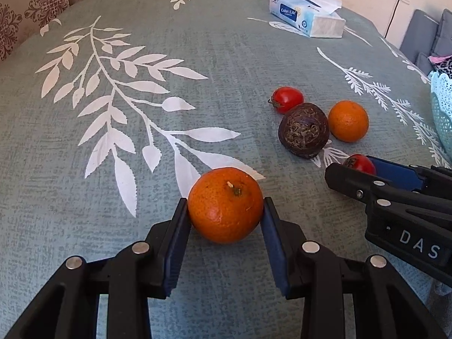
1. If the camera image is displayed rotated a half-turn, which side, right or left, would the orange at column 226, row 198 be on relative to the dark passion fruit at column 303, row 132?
right
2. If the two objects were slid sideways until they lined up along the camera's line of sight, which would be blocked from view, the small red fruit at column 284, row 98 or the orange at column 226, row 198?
the small red fruit
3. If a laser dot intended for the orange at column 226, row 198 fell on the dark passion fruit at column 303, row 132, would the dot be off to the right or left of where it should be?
right
